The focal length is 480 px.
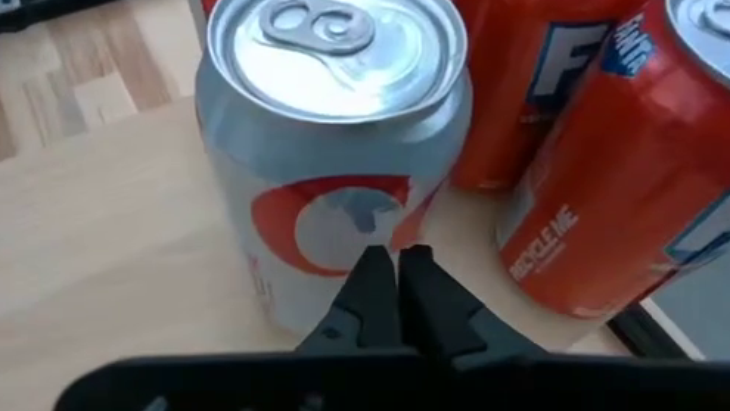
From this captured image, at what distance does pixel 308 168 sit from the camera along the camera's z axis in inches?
3.81

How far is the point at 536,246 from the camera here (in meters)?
0.174

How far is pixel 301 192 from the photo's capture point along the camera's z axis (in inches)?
4.01

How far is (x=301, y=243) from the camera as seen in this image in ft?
0.388

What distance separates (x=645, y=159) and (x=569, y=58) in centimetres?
4.3

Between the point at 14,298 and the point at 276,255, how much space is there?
13.0cm

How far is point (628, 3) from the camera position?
0.441 ft

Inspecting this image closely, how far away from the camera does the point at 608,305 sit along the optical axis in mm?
176

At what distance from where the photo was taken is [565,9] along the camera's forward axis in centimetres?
13.4

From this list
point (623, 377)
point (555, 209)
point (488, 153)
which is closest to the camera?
point (623, 377)

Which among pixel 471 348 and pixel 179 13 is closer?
pixel 471 348

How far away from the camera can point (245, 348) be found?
18.2cm

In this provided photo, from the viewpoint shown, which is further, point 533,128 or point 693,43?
point 533,128

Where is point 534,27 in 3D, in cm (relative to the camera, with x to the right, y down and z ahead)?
(5.0, -5.3, 14.0)

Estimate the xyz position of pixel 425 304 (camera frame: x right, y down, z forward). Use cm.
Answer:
(1.0, 1.6, 8.0)

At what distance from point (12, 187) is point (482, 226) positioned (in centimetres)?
20.9

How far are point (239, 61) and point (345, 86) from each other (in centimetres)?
2.3

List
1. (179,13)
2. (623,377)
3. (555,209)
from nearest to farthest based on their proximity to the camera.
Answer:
(623,377) → (555,209) → (179,13)

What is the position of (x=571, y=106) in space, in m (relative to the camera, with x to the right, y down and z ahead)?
(0.063, -0.030, 0.146)

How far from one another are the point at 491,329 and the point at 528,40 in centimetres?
10.4

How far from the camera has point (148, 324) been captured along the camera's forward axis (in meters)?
0.183

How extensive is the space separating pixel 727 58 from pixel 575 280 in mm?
85

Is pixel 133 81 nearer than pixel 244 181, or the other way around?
pixel 244 181
